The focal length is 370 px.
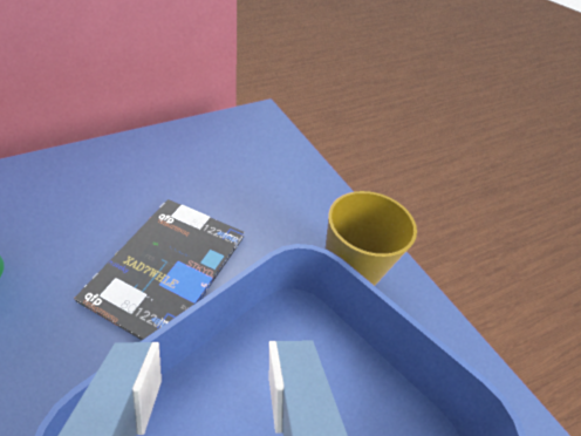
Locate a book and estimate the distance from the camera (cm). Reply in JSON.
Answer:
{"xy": [161, 270], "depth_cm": 42.6}

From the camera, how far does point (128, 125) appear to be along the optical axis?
0.824 m

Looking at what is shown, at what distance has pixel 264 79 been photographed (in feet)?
8.549

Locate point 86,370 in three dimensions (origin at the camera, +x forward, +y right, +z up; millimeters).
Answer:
(346, -212, -157)

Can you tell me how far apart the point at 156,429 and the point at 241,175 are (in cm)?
36.8

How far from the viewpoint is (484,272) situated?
5.521 ft

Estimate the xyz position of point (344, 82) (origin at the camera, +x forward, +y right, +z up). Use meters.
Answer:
(2.673, 0.355, 0.949)

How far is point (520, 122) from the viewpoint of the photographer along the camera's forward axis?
8.299 ft

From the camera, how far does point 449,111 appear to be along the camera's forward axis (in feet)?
8.321

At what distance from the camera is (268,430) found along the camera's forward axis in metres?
0.337

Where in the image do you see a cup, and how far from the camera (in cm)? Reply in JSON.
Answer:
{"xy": [369, 232], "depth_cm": 45.2}

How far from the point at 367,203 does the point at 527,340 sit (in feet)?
4.602

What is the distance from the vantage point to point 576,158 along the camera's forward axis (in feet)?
7.618

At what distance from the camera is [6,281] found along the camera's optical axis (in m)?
0.396
